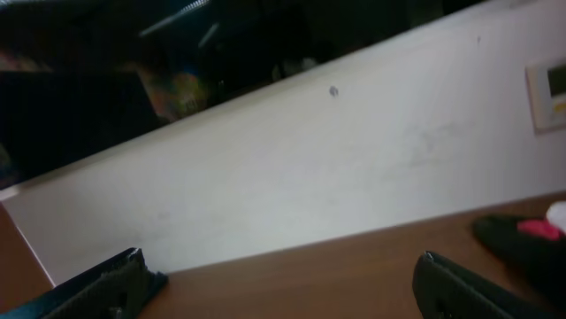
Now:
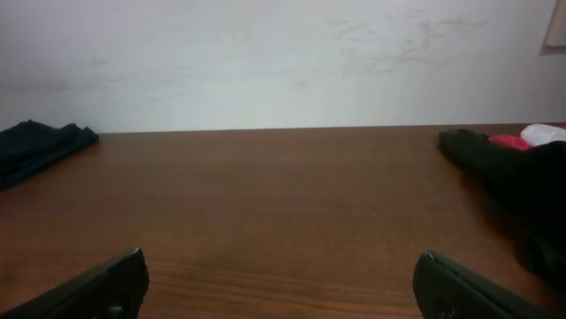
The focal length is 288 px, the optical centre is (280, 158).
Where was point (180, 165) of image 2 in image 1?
[244, 297]
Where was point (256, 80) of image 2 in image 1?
[294, 204]
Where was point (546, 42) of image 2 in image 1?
[536, 126]
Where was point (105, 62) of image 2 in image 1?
[169, 213]
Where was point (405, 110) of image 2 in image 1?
[432, 203]
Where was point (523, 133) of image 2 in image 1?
[548, 215]
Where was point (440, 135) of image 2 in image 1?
[472, 225]
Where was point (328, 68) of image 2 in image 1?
[352, 183]
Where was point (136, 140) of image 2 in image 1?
[200, 275]
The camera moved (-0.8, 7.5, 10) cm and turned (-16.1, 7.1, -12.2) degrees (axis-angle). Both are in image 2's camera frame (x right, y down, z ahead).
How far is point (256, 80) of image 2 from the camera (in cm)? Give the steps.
Same point in image 1: (294, 204)
Lens distortion: small
With the camera's turn undone = (294, 204) rotated by (16.1, -7.1, 12.2) degrees = (257, 121)
Disparity in y = 121 - 80 = 41 px
Pixels from centre = 121 - 158 = -37 px
Depth = (focal length * move down - pixels from centre * move ahead) / disparity = (288 * 7.5 - (-37) * 10) / 41 = (2160 - (-370)) / 41 = 2530 / 41 = 61.7 cm
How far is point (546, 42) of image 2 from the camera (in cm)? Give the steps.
Same point in image 1: (536, 126)
Lens distortion: small
With the camera's turn undone = (536, 126) rotated by (16.1, -7.1, 12.2) degrees = (497, 98)
Disparity in y = 98 - 42 = 56 px
Pixels from centre = 98 - 158 = -60 px
Depth = (focal length * move down - pixels from centre * move ahead) / disparity = (288 * 7.5 - (-60) * 10) / 56 = (2160 - (-600)) / 56 = 2760 / 56 = 49.3 cm
